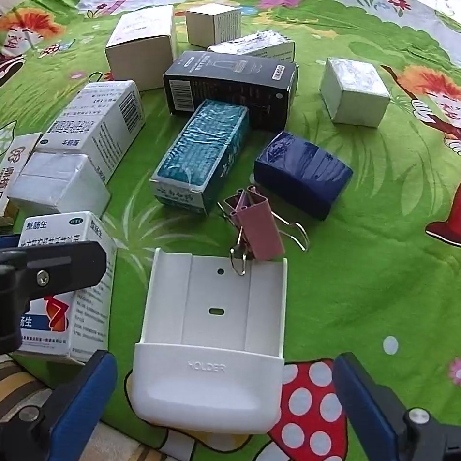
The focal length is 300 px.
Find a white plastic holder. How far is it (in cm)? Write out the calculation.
Location: (216, 337)
Endpoints: (140, 338), (283, 349)
Span in pixels = sqrt((283 - 140)^2 + (349 - 338)^2) = 143 px
Physical span ≈ 6.4 cm
Depth = focal length * physical span / span in pixels = 300 * 6.4 / 143 = 13.4 cm
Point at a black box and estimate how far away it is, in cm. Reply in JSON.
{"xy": [230, 86], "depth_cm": 15.8}
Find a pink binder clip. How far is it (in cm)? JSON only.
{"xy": [260, 226], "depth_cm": 13.5}
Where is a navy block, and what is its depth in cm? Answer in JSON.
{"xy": [303, 173], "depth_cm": 14.6}
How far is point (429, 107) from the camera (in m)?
0.21
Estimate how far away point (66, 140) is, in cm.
14.3
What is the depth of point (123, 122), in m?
0.17
